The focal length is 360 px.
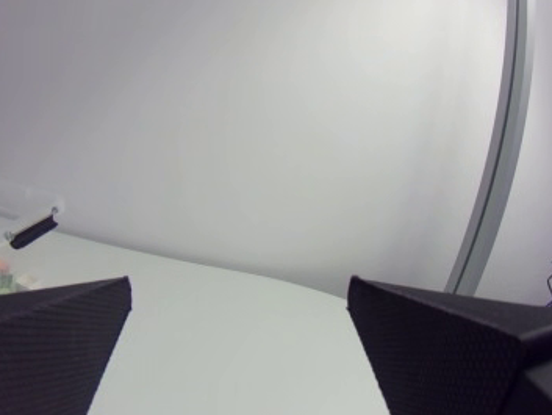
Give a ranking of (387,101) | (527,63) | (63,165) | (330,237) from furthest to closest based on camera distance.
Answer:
(330,237), (387,101), (63,165), (527,63)

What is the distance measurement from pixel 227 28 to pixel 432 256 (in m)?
0.77

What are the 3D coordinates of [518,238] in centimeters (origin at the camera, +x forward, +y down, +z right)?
(96.5, 10.8, 79.5)

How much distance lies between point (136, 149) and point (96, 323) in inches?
27.85

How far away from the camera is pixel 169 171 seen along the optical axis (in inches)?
29.26

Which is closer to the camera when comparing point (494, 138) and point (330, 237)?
point (494, 138)

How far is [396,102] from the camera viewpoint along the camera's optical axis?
0.78 meters

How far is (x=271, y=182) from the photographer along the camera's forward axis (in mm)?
785

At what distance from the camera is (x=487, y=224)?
0.63m

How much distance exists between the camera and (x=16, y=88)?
0.62 metres

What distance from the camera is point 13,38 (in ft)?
1.93

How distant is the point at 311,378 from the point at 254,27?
67.0 cm

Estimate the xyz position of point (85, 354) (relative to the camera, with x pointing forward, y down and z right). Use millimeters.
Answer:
(69, 35, -43)

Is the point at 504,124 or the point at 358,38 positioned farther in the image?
the point at 358,38

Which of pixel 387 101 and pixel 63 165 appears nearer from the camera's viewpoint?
pixel 63 165

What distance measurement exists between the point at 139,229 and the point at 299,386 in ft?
1.65

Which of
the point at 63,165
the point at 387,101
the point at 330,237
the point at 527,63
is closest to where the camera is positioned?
the point at 527,63

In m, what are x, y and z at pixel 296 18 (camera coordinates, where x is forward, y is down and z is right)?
(0.690, -0.406, 0.051)

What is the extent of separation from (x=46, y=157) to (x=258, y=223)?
1.707 feet

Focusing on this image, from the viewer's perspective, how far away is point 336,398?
17.78 inches

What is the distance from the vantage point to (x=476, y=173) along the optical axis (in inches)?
34.14

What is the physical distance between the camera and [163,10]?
2.103 ft

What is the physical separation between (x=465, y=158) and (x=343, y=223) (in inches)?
15.07
